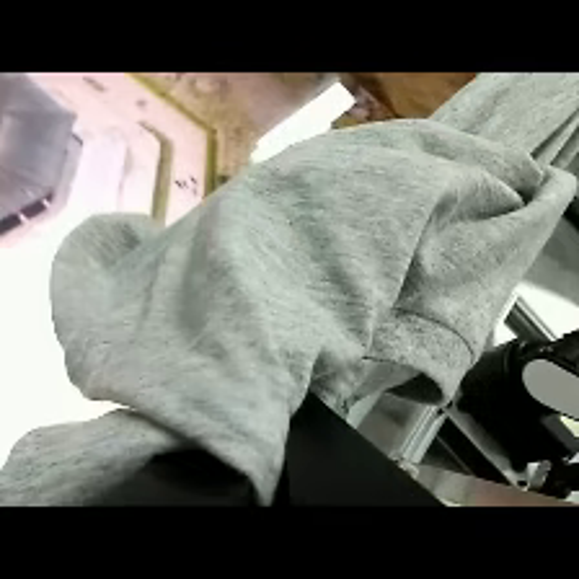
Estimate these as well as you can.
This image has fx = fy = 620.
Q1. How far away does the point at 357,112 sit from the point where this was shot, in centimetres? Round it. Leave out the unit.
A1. 86

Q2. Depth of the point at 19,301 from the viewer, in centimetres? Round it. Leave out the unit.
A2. 55

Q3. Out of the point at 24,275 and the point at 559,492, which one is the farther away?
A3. point at 559,492

